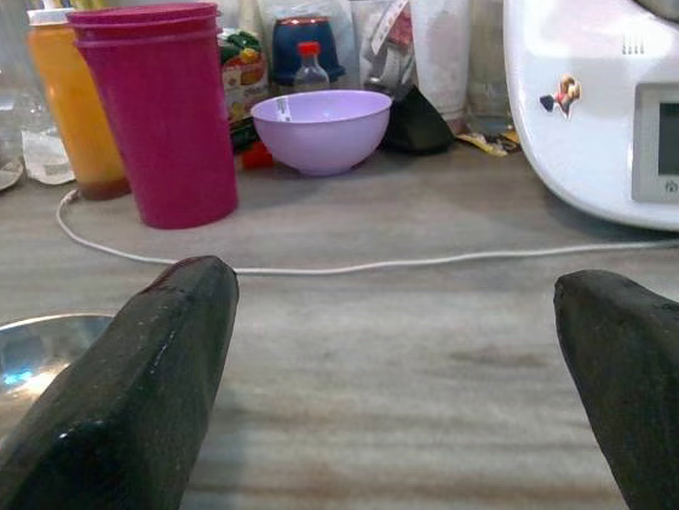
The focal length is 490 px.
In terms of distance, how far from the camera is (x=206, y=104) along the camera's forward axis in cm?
37.2

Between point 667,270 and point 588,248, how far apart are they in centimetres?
4.5

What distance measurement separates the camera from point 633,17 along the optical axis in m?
0.318

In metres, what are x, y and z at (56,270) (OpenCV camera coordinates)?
(-0.198, 0.011, 0.345)

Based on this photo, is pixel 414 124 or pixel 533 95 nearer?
pixel 533 95

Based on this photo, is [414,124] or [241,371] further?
[414,124]

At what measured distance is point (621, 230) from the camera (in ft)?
1.068

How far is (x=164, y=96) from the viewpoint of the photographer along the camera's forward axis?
35.0 centimetres

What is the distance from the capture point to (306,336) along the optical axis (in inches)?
10.01

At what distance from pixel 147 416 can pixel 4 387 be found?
0.654 feet

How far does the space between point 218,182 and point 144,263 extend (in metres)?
0.094

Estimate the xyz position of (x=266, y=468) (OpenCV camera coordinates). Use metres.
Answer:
(-0.027, 0.080, 0.184)

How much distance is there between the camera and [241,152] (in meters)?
0.508

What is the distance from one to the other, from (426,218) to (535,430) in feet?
0.671

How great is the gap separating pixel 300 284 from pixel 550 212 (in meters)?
0.196

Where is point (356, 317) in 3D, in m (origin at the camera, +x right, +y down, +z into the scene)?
(0.009, 0.034, 0.265)

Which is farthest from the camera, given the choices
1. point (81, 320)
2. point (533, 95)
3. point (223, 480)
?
point (533, 95)

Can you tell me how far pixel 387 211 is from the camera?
38.8 centimetres

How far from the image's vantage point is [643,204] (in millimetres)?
295

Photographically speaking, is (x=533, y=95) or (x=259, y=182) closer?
(x=533, y=95)

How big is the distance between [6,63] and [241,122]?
368 millimetres

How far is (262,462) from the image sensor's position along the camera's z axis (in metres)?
0.187

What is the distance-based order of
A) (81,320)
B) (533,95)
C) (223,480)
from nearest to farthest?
(223,480)
(81,320)
(533,95)
